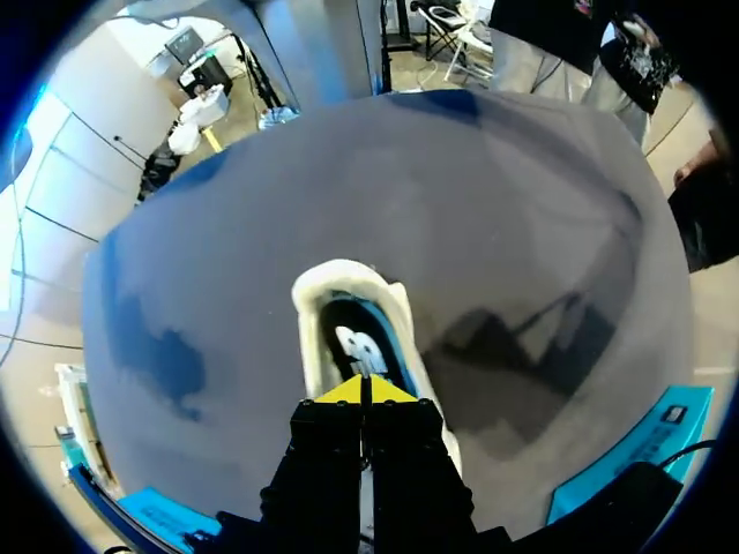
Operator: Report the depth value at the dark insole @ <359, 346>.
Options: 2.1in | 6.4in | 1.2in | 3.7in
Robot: 6.4in
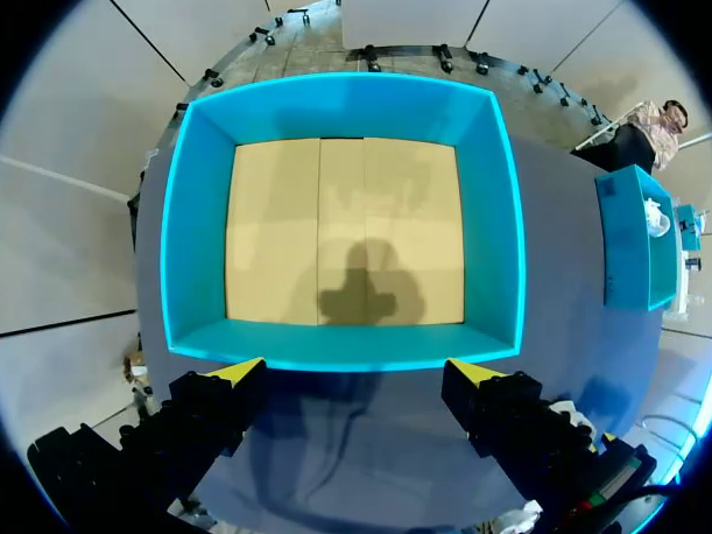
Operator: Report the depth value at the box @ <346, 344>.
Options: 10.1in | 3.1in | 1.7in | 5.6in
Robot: 10.1in
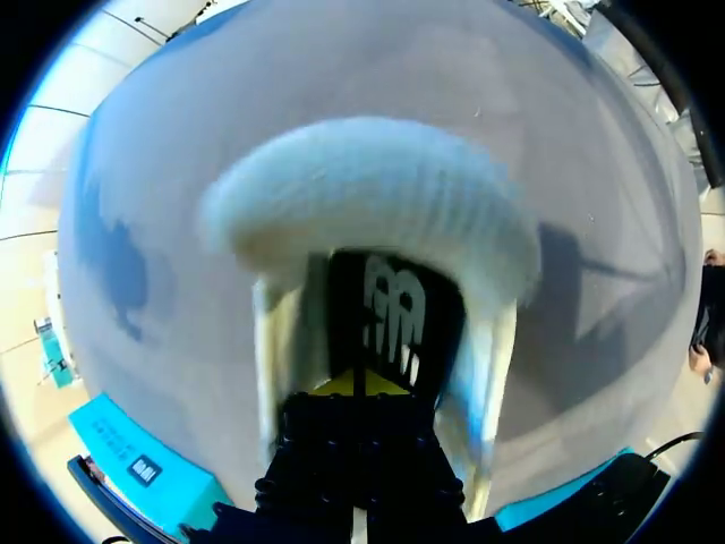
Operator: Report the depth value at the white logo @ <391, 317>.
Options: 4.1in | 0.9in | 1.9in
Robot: 4.1in
